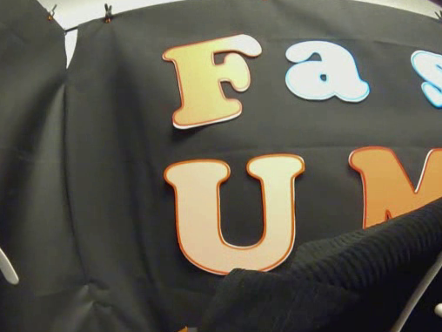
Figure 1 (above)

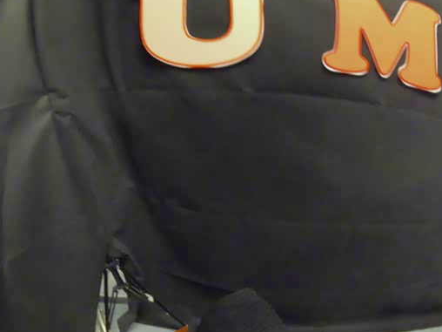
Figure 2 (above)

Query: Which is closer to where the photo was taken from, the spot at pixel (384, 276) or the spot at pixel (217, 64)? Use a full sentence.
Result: Comparing the spot at pixel (384, 276) with the spot at pixel (217, 64), the nearer to the camera is the spot at pixel (217, 64).
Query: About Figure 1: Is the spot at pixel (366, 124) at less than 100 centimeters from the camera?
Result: Yes.
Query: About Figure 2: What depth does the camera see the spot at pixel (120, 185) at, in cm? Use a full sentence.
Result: The spot at pixel (120, 185) sits 72.1 centimeters from the camera.
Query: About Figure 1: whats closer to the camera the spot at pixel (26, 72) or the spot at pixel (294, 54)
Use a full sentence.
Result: Between the spot at pixel (26, 72) and the spot at pixel (294, 54), the one more in the foreground is the spot at pixel (26, 72).
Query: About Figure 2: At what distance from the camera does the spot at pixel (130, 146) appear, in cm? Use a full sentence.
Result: The camera sees the spot at pixel (130, 146) at a depth of 67.9 centimeters.
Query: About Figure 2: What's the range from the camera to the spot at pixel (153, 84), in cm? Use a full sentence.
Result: The spot at pixel (153, 84) has a depth from the camera of 60.7 centimeters.
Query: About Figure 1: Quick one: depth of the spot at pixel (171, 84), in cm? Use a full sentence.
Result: The image puts the spot at pixel (171, 84) at a depth of 74.4 centimeters.
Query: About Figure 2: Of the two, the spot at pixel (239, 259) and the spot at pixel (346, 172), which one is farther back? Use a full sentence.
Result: Between the spot at pixel (239, 259) and the spot at pixel (346, 172), the greater distance from the camera belongs to the spot at pixel (239, 259).
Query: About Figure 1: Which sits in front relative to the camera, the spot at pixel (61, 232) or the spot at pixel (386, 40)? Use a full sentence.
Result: Between the spot at pixel (61, 232) and the spot at pixel (386, 40), the one that comes first in depth is the spot at pixel (61, 232).
